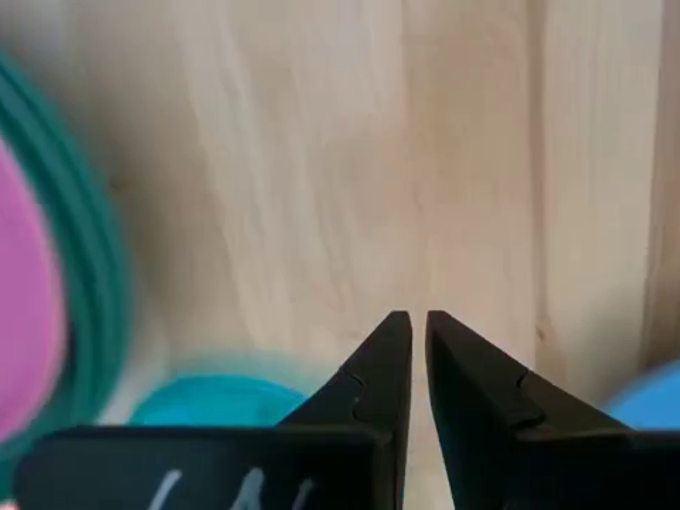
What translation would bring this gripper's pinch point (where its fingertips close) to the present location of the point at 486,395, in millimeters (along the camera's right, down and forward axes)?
(3, 0, -44)

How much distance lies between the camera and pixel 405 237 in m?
0.20

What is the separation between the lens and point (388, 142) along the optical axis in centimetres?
18.7

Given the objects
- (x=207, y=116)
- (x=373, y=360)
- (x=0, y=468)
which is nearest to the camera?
(x=373, y=360)

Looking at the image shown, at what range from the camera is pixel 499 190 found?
0.18m

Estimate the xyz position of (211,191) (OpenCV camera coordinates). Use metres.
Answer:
(-0.056, -0.028, 0.208)

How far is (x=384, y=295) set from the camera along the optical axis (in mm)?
208

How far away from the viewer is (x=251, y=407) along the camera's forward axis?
240 millimetres

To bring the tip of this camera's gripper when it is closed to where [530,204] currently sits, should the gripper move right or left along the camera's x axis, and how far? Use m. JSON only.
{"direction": "right", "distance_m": 0.060}

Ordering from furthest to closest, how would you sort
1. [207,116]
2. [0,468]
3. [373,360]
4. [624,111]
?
[0,468]
[207,116]
[624,111]
[373,360]

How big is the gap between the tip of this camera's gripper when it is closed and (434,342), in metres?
0.01

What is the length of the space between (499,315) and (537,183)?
60 millimetres

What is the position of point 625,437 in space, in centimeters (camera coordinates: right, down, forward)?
(2.2, 1.4, 3.4)

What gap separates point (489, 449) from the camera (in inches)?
2.49

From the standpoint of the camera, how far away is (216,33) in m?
0.19

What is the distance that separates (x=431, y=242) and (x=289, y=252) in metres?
0.06

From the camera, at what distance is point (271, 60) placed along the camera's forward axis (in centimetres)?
18.6

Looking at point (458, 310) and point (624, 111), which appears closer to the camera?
point (624, 111)

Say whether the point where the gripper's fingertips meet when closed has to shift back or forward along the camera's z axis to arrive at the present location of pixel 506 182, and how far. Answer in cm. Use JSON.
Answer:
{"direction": "forward", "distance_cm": 7.4}

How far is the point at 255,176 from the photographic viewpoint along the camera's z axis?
20.2 centimetres

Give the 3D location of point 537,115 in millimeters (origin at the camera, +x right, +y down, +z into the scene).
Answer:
(77, -54, 172)

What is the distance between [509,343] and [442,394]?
130mm

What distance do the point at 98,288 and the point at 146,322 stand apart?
1.93 inches

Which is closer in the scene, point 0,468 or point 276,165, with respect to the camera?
point 276,165

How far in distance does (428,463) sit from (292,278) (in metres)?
0.12

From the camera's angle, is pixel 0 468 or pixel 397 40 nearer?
pixel 397 40
